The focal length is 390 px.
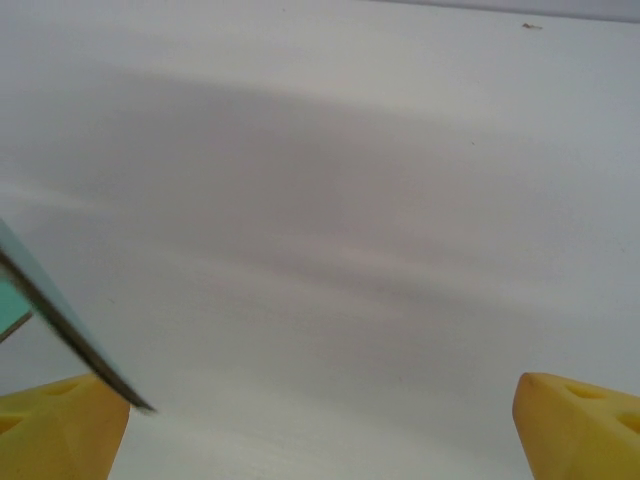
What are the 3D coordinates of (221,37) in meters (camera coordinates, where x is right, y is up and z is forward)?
(-0.110, 0.223, 0.427)

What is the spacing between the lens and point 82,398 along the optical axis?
7.6 cm

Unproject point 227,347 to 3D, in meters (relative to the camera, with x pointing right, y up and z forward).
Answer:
(-0.060, -0.069, 0.248)

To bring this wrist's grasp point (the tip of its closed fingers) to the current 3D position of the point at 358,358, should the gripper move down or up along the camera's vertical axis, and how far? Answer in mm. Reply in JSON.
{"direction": "down", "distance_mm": 37}

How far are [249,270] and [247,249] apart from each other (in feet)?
0.057

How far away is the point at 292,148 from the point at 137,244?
14.5cm

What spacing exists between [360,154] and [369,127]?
0.105 feet

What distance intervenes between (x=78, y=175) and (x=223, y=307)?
0.624ft

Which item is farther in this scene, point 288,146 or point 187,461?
point 288,146

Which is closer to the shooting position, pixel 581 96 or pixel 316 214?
pixel 316 214

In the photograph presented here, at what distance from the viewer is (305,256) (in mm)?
278

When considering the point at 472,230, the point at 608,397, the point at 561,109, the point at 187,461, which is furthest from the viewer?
the point at 561,109

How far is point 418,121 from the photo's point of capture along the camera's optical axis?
33.8 cm

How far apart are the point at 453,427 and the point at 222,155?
10.44 inches

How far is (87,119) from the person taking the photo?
37.2 cm

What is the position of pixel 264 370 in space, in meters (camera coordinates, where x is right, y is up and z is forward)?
(-0.035, -0.080, 0.240)

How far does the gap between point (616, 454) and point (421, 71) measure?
0.368 metres

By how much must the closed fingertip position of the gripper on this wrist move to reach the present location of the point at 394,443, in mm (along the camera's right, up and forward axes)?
(39, -77, 120)

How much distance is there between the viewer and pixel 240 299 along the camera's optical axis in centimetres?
26.5

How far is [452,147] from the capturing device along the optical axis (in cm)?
32.0

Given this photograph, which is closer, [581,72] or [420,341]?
[420,341]

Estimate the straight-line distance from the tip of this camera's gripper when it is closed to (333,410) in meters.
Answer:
0.146

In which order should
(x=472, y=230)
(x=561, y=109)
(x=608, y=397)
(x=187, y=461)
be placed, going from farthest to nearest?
(x=561, y=109)
(x=472, y=230)
(x=187, y=461)
(x=608, y=397)

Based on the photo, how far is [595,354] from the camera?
229mm

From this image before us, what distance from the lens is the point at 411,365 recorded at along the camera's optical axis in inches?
9.24

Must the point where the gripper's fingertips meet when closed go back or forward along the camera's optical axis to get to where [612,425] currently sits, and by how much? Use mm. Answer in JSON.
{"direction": "back", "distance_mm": 27}

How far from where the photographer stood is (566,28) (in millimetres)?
390
